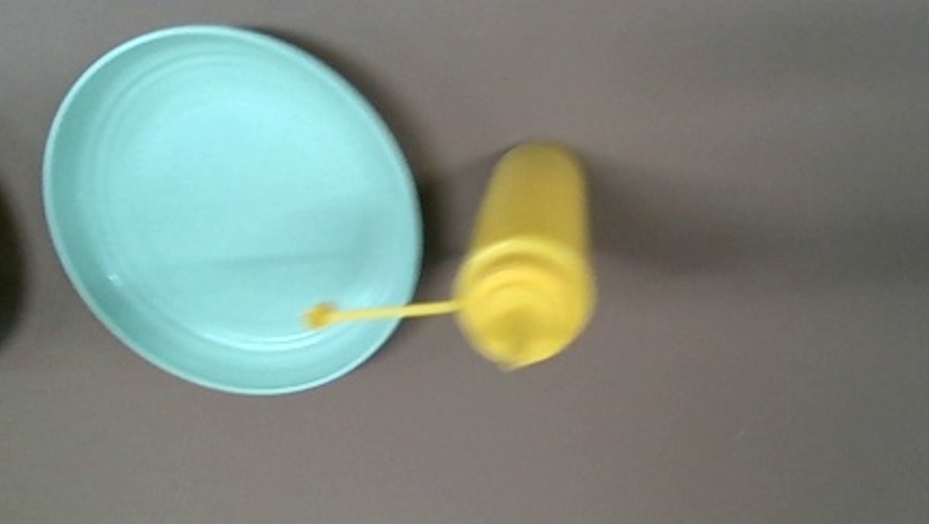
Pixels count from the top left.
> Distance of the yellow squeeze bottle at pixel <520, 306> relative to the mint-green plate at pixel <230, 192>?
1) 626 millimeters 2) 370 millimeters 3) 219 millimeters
3)
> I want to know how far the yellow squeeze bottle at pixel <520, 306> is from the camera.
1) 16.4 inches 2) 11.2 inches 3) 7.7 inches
2)
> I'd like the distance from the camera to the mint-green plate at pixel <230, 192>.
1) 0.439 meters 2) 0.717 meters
1)
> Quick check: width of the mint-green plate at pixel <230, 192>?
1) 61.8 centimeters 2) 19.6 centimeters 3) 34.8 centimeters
2)
